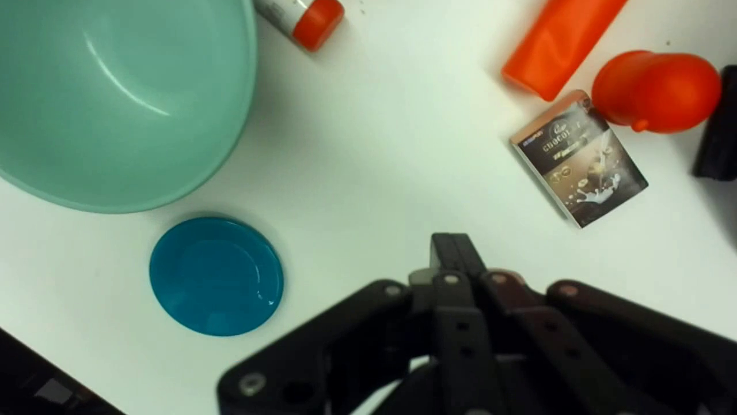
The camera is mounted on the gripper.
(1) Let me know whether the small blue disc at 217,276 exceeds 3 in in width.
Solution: yes
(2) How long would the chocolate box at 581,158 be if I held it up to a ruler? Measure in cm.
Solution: Around 7.8 cm long.
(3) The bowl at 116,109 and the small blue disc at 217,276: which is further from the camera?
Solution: The small blue disc is more distant.
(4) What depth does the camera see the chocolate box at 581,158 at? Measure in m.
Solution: Close to 0.266 m.
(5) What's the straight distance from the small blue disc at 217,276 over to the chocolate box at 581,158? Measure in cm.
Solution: Somewhere around 27.0 cm.
